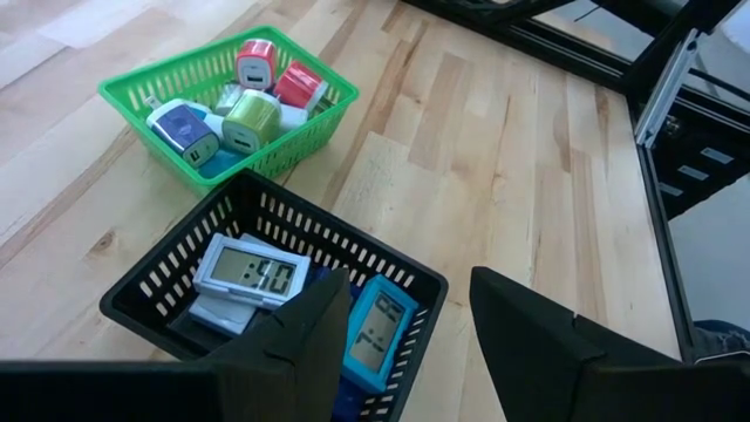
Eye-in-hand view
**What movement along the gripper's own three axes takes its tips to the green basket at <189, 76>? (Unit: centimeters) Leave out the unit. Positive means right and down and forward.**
(-16.1, -5.6, 22.1)

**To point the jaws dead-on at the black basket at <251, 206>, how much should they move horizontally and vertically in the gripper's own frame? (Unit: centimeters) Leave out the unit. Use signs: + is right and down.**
(-9.8, 2.8)

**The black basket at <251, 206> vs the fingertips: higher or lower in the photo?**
higher

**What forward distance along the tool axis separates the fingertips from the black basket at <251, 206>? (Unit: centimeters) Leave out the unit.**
14.9

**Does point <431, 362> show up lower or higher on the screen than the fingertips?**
lower

